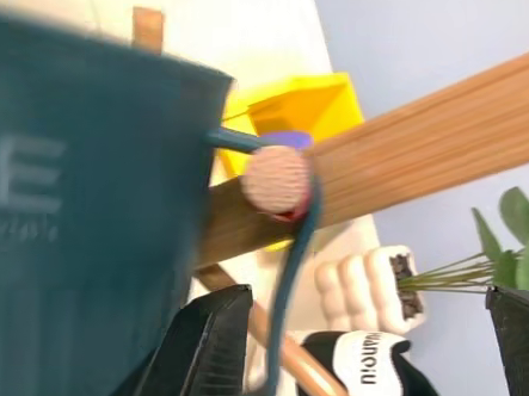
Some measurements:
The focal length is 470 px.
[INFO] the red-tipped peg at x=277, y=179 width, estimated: 1.6 cm
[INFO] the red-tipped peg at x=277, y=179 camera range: 11.1 cm
